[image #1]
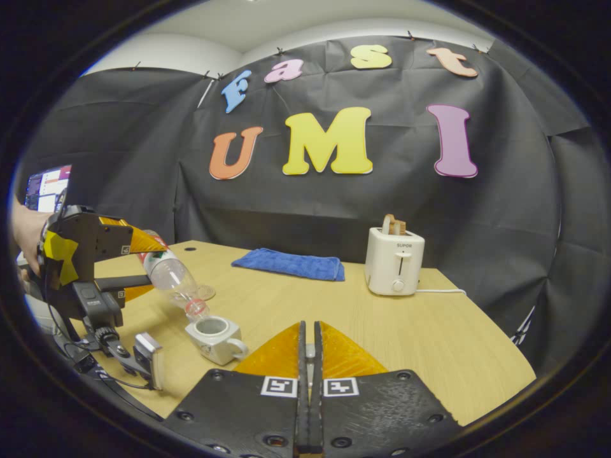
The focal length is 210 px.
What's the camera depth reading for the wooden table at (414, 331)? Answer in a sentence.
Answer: Relative to the camera, the wooden table at (414, 331) sits at a depth of 29.9 cm.
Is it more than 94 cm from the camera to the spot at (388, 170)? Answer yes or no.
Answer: no
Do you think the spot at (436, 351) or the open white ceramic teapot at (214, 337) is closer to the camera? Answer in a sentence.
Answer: Comparing the spot at (436, 351) and the open white ceramic teapot at (214, 337), the smaller distance from the camera belongs to the open white ceramic teapot at (214, 337).
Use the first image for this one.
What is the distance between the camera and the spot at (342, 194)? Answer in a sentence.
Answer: Along the camera's viewing axis, the spot at (342, 194) is 74.2 cm out.
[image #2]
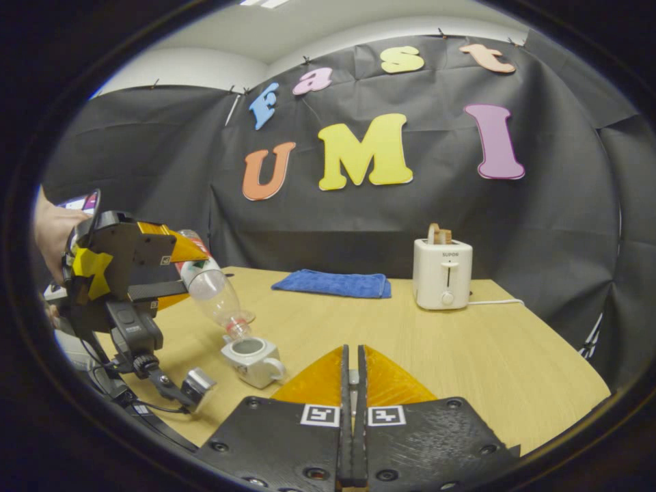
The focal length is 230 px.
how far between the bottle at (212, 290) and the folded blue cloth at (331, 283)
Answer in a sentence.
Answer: Measured in 3D, the distance from the bottle at (212, 290) to the folded blue cloth at (331, 283) is 47.6 cm.
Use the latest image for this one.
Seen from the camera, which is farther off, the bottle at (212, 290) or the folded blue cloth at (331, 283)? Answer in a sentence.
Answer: From the camera's viewpoint, the farther of the bottle at (212, 290) and the folded blue cloth at (331, 283) is the folded blue cloth.
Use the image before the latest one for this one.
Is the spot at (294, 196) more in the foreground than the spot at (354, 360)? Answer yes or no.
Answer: no
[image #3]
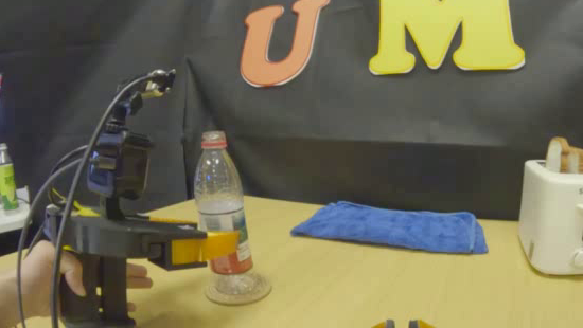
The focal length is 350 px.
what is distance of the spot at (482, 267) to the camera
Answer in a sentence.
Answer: The distance from the camera to the spot at (482, 267) is 44.1 cm.
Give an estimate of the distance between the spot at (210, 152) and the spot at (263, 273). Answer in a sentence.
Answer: Measured point to point, the spot at (210, 152) and the spot at (263, 273) are 23.0 cm apart.
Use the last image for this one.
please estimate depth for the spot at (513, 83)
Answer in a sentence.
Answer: The spot at (513, 83) lies at roughly 57.4 cm from the camera.
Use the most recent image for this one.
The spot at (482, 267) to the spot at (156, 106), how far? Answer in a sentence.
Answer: Between the spot at (482, 267) and the spot at (156, 106), the distance is 131.0 cm.
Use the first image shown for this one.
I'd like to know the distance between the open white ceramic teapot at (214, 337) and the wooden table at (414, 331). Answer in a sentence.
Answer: The distance separating the open white ceramic teapot at (214, 337) and the wooden table at (414, 331) is roughly 33.0 cm.
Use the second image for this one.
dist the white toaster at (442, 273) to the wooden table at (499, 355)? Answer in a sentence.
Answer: The actual distance between the white toaster at (442, 273) and the wooden table at (499, 355) is close to 23.7 cm.
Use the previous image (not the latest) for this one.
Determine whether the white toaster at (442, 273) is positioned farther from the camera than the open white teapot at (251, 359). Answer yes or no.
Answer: yes
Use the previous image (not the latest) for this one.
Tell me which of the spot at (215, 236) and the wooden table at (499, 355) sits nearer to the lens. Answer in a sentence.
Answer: Of the spot at (215, 236) and the wooden table at (499, 355), the camera is closer to the wooden table at (499, 355).
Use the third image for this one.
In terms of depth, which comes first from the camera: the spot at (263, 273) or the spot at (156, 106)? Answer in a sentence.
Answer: The nearer to the camera, of the spot at (263, 273) and the spot at (156, 106), is the spot at (263, 273).
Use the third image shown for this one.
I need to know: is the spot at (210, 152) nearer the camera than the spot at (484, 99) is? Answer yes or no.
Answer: yes
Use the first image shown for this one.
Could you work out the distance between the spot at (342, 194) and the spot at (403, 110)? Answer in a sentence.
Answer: Measured point to point, the spot at (342, 194) and the spot at (403, 110) are 45.0 cm apart.
